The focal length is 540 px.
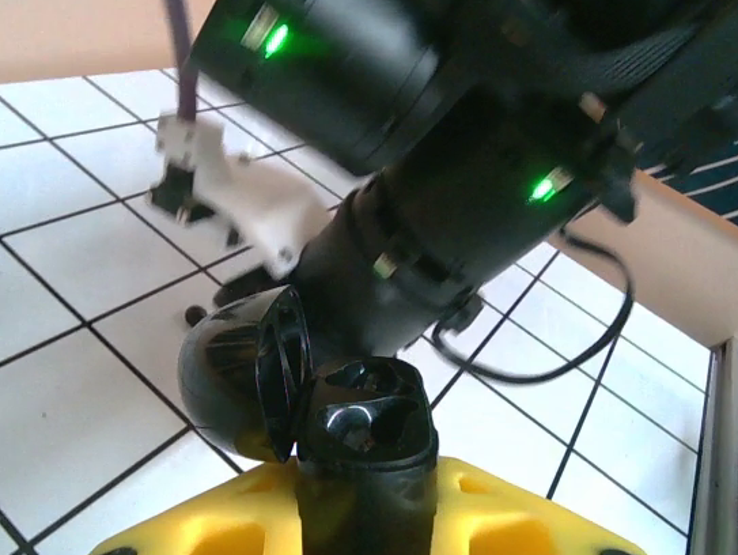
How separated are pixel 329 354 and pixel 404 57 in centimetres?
11.0

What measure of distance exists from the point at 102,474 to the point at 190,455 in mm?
47

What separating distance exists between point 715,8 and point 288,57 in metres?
0.092

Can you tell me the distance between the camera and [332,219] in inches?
8.13

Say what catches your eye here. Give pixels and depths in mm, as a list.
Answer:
- charging case (360, 497): 67 mm

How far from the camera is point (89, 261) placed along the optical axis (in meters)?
0.379

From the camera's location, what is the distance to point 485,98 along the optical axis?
0.154m

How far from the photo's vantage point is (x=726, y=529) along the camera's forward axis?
40.2 centimetres

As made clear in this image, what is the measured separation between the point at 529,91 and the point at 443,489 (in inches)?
4.05

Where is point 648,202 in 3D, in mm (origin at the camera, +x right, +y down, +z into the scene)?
(335, -90, 656)

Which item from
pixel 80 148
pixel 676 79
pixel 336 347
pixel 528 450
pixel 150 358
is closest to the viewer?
pixel 676 79

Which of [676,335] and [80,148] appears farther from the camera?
[676,335]

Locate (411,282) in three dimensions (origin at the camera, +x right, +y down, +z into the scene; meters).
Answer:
(0.014, 0.002, 0.181)

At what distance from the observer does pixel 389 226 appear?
0.183 meters

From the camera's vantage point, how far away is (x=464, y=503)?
72 mm

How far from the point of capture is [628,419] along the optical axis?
46.6cm

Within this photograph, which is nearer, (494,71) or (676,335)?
(494,71)

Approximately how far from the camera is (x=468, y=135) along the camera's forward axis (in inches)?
6.23
